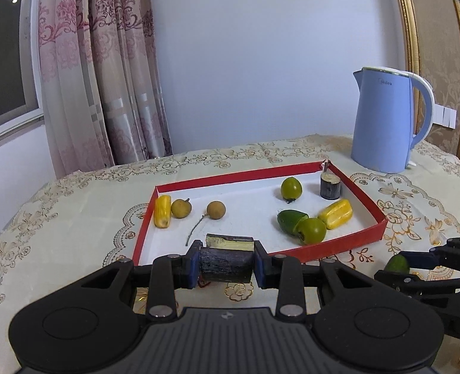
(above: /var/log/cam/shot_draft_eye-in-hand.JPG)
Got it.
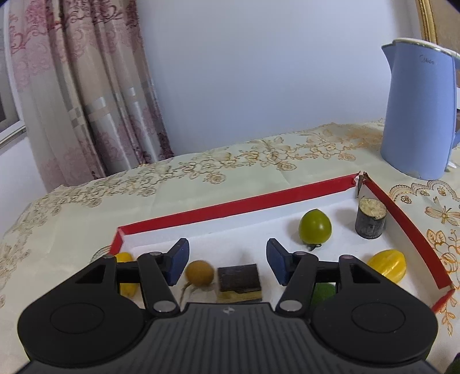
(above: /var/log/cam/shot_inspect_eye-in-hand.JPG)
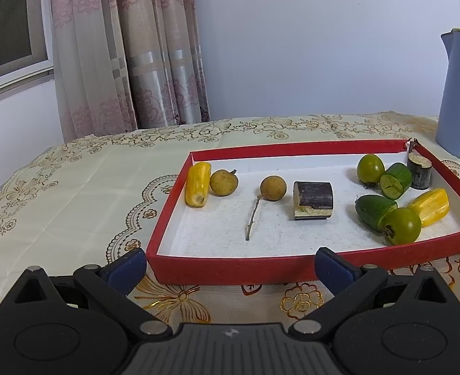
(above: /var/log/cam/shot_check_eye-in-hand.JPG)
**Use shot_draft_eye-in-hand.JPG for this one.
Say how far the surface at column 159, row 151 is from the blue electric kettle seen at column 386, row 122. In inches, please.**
39.1 inches

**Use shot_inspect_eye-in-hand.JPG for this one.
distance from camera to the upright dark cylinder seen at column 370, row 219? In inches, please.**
7.2 inches

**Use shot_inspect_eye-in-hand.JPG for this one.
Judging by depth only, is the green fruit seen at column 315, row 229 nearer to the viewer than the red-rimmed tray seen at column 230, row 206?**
yes

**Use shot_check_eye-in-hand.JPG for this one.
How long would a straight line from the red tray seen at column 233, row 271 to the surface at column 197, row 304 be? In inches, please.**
1.5 inches

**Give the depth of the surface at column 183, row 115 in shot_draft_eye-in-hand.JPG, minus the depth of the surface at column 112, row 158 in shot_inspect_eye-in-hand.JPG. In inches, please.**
19.9 inches

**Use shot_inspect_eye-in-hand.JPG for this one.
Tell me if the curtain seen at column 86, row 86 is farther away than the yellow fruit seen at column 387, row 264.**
yes

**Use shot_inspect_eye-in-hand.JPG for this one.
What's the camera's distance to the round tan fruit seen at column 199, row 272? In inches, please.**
7.2 inches

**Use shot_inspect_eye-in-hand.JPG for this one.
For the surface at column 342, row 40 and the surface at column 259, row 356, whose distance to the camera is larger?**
the surface at column 342, row 40

